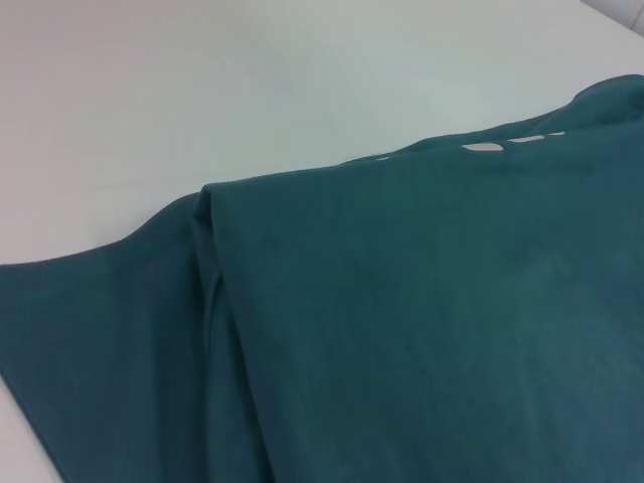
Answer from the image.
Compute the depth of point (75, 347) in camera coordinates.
roughly 26.0 cm
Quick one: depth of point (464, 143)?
roughly 47.9 cm
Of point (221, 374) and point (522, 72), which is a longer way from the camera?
point (522, 72)
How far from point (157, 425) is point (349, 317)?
roughly 8.9 cm
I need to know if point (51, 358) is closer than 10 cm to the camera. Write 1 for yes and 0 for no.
0
